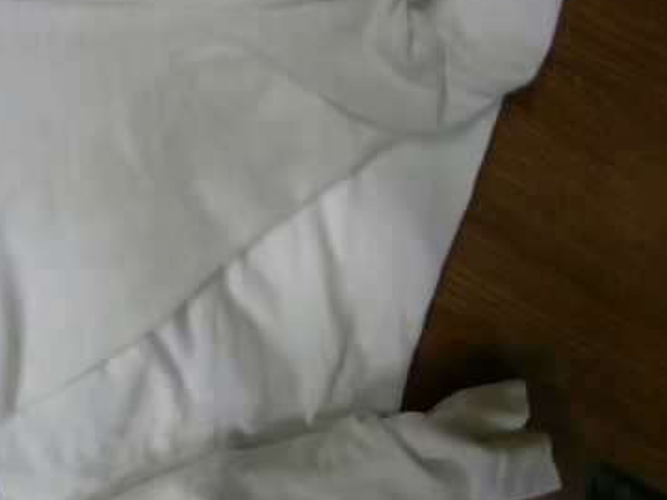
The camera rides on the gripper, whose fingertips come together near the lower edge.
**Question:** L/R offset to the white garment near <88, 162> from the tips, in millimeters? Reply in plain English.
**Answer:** The arm's lateral step to align the jaws with the white garment near <88, 162> is 51 millimeters left.

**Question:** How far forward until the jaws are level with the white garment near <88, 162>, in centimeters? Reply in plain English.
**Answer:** Depth-wise, along the approach, the white garment near <88, 162> lies in front of the fingers by 8.0 centimeters.

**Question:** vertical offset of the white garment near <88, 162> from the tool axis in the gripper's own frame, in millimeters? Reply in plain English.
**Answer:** For the arm to point straight at the white garment near <88, 162>, its up/down shift in the gripper frame is 31 millimeters up.

